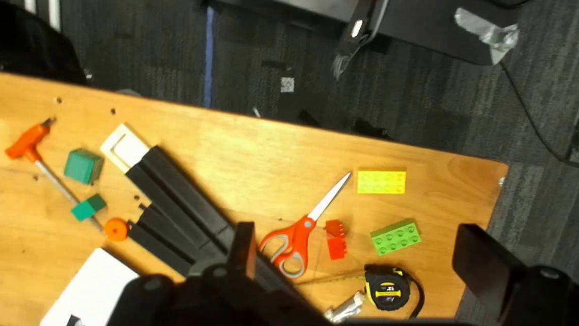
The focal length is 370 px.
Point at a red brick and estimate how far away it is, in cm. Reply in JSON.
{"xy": [335, 239], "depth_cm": 52.6}
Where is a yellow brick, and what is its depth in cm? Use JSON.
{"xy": [381, 182], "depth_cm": 51.5}
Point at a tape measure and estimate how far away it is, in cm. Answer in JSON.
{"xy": [388, 287], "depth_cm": 53.8}
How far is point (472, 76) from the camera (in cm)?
131.1
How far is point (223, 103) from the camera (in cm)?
140.8
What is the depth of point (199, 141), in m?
0.540
